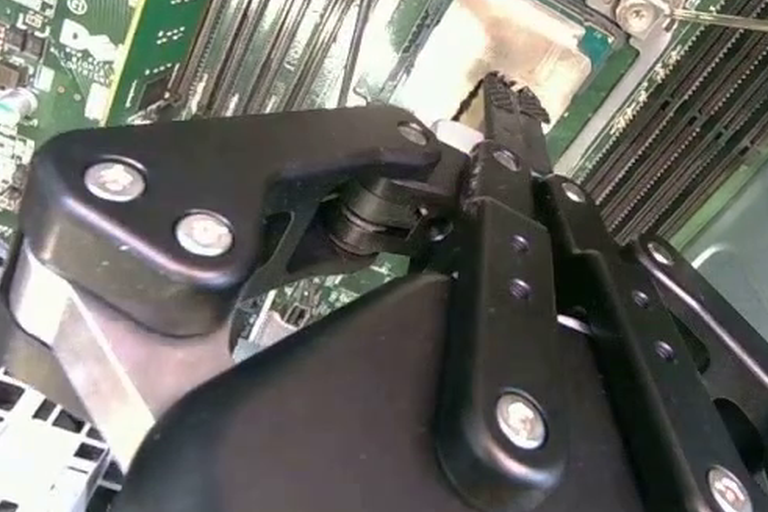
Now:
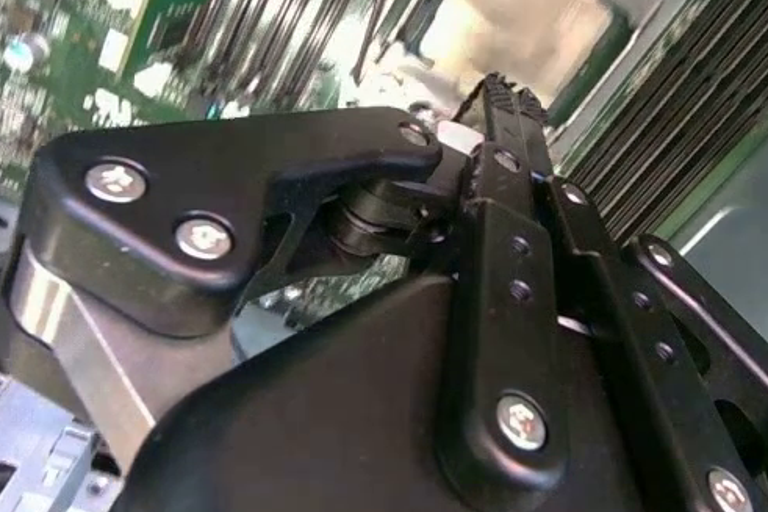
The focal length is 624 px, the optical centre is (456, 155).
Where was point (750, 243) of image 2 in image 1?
[736, 283]
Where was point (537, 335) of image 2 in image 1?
on the gripper
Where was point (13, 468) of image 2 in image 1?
[15, 506]
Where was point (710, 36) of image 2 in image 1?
[694, 78]
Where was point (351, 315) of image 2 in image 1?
on the gripper
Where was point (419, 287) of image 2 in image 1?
on the gripper
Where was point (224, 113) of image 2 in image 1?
hidden
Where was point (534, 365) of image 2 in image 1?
on the gripper
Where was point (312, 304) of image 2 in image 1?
hidden
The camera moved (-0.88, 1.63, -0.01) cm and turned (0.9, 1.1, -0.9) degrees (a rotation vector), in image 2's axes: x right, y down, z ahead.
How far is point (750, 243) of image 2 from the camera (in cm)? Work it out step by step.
In image 1: (736, 283)
Lens distortion: small
Corrected for the turn = (736, 283) rotated by (-0.9, -1.1, 0.9) degrees = (721, 296)
Shift in y = 296 - 243 = 53 px
Pixels from centre = 296 - 155 = 141 px
Depth = (focal length * move down - pixels from centre * move ahead) / shift = (624 * 1.63 - 141 * (-0.01)) / 53 = (1017.12 - (-1.41)) / 53 = 1018.53 / 53 = 19.2 cm
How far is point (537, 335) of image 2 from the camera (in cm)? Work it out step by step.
In image 1: it moves with the camera, so can't triangulate
Depth ~ 7.5 cm
